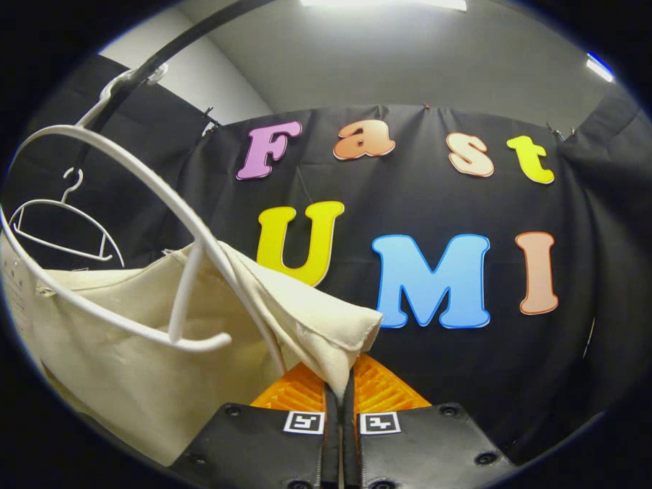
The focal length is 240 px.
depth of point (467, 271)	51.2 cm.
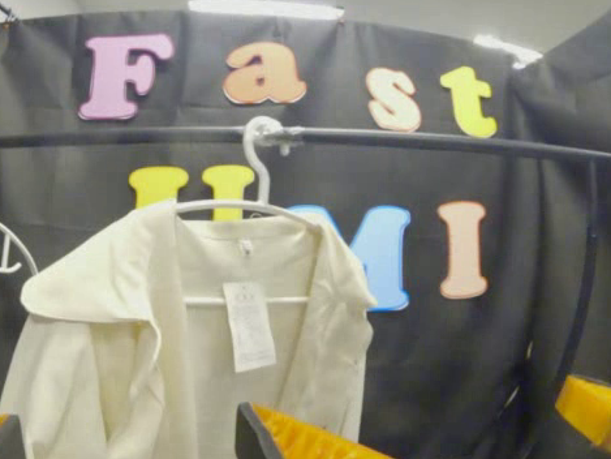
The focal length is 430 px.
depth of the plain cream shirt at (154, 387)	28.5 cm.
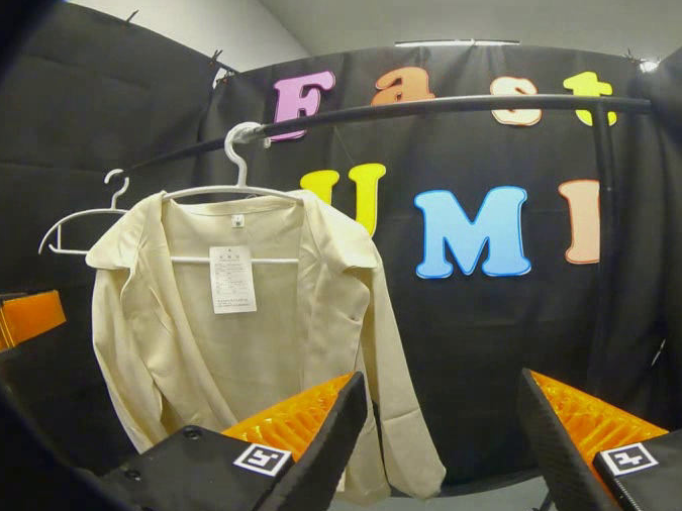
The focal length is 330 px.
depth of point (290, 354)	41.7 cm.
